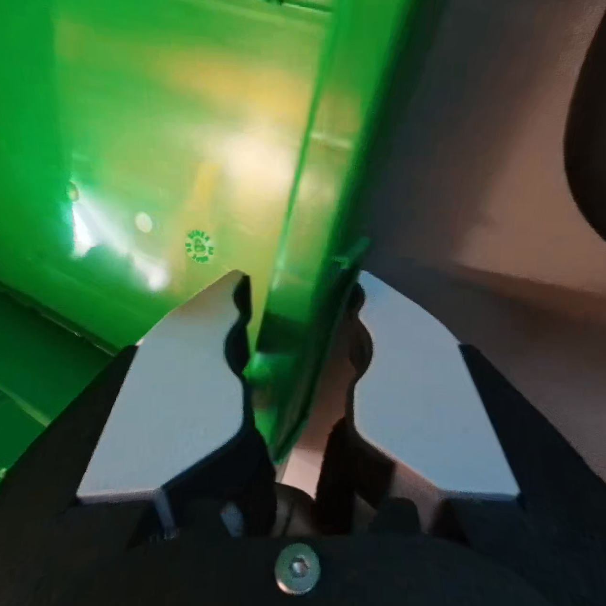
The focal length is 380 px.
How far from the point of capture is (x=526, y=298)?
0.404ft

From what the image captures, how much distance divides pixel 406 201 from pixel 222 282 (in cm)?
6.6

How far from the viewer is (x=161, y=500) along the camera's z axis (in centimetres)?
6.2

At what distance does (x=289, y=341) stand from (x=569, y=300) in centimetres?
8.7

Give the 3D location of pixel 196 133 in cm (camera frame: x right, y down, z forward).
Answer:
(-4.0, -6.4, 14.3)

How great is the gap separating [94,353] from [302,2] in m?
0.203

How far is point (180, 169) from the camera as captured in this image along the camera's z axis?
0.501 ft

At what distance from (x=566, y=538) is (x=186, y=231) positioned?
6.01 inches

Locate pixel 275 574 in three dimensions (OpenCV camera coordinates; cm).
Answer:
(-0.4, 3.5, 4.9)

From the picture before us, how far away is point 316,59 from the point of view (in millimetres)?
116

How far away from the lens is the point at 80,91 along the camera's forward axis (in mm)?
159

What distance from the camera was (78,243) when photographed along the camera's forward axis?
0.641 feet

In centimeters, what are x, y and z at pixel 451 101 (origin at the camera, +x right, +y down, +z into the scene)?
(4.4, -5.9, 11.3)

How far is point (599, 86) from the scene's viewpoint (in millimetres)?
88

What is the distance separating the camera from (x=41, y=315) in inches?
9.31

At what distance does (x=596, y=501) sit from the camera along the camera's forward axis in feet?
0.199
